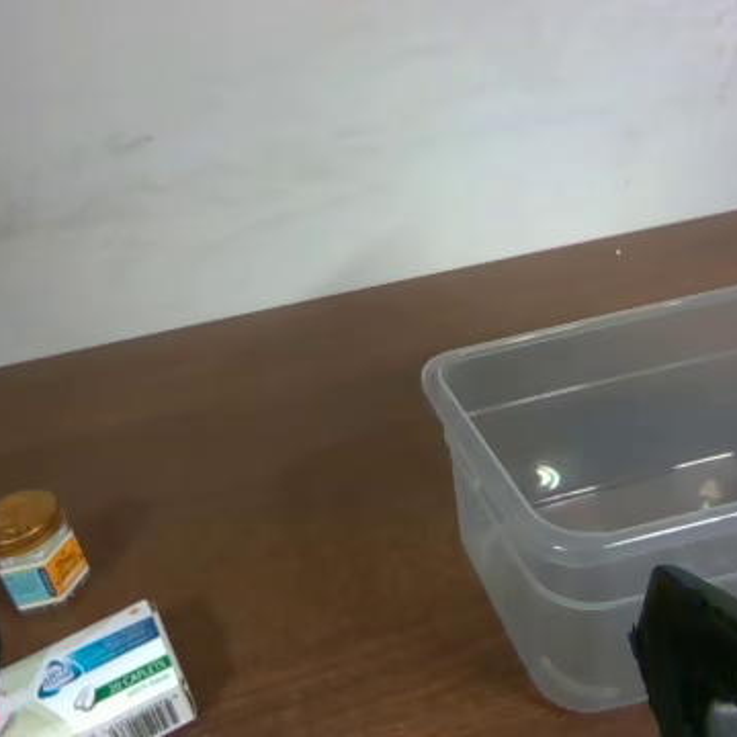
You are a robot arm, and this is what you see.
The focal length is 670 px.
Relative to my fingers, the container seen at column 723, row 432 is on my right.
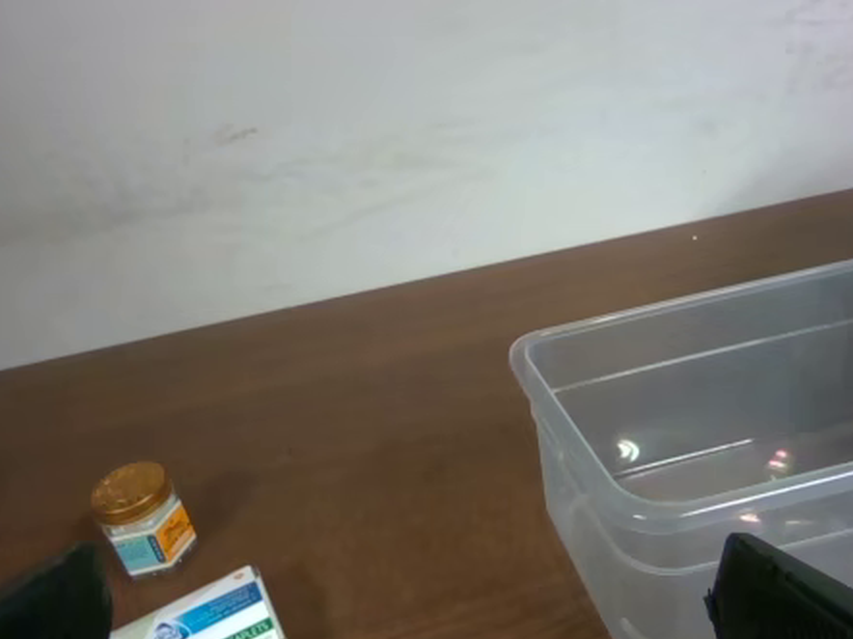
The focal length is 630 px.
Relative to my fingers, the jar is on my left.
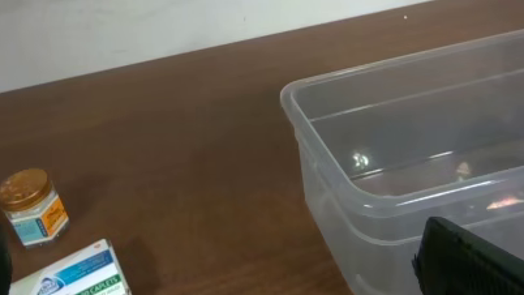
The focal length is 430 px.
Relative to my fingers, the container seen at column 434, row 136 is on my right.
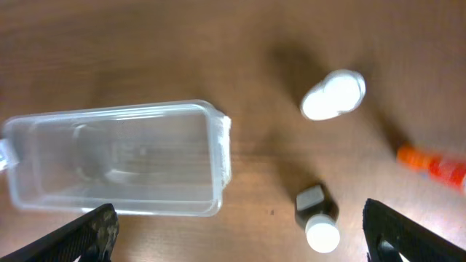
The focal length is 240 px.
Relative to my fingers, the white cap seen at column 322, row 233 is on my right.
